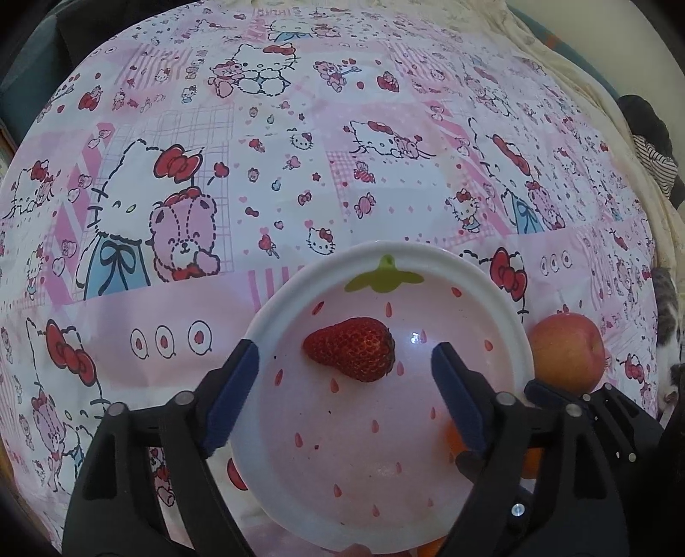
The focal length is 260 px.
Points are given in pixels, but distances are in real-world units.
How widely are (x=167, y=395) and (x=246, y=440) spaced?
56 mm

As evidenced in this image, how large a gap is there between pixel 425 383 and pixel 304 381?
0.258 ft

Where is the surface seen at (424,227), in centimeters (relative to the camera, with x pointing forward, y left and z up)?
(17.5, -5.6, 3.3)

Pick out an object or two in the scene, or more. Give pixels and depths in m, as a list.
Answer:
- strawberry (351, 354): 0.130 m

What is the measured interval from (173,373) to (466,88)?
1.394 feet

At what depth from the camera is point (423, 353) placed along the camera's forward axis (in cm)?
16.4

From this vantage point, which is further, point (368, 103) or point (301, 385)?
point (368, 103)

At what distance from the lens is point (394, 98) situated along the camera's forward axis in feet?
0.740

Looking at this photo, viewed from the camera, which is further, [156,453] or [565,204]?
[565,204]

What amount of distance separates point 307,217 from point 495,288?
136mm

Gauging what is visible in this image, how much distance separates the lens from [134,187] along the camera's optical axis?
0.455 feet

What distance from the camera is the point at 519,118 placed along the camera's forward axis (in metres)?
0.274

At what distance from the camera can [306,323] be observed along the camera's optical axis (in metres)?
0.143

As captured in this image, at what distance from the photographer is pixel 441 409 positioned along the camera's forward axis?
0.153 meters

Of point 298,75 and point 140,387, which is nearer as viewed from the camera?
point 140,387

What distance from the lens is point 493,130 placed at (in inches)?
9.37

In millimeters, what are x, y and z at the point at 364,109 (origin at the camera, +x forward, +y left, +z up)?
(210, -18, 154)

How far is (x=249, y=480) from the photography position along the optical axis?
3.77 inches
